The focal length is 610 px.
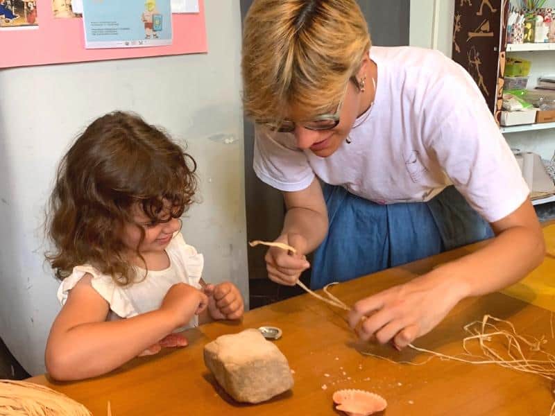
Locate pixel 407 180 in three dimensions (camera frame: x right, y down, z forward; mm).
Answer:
(278, -59, 1298)

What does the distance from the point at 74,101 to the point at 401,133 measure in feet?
3.12

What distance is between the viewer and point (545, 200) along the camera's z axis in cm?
287

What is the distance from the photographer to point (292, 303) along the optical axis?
1154mm

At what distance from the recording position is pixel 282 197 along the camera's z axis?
2.68 metres

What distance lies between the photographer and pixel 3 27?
1.50 meters

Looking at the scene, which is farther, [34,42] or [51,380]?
[34,42]

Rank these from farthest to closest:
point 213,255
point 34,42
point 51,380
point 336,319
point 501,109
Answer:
point 501,109, point 213,255, point 34,42, point 336,319, point 51,380

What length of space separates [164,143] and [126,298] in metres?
0.30

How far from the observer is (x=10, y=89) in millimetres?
1589

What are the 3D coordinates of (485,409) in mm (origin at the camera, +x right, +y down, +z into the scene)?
(286, 278, 836)

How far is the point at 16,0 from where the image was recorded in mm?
1503

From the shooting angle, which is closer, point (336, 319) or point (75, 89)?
point (336, 319)

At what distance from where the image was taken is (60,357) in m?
0.89

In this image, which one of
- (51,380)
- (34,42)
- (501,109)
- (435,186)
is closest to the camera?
(51,380)

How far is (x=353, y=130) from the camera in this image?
125 cm

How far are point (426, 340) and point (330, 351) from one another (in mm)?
166

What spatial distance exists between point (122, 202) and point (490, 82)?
181cm

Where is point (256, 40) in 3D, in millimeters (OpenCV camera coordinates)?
(-33, -260, 942)

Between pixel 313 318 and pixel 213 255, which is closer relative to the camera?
pixel 313 318

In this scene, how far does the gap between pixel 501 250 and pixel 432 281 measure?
167mm

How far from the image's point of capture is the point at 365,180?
1333 mm

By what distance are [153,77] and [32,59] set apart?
0.35 metres
